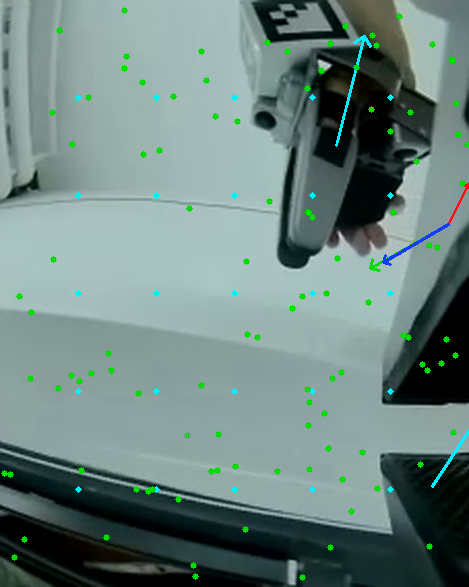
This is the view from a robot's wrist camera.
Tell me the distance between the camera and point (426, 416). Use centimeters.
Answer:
From the lens, point (426, 416) is about 23.9 cm away.
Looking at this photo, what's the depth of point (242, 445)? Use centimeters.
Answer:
The photo places point (242, 445) at a depth of 29.0 cm.
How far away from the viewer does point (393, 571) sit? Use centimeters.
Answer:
The range from the camera to point (393, 571) is 29.5 cm.
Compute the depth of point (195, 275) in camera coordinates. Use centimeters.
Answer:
Judging by eye, point (195, 275) is 37.9 cm from the camera.
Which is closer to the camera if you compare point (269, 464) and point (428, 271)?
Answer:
Checking point (269, 464) against point (428, 271), the one with less depth is point (428, 271).
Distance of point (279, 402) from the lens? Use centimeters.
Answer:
The range from the camera to point (279, 402) is 26.1 cm.
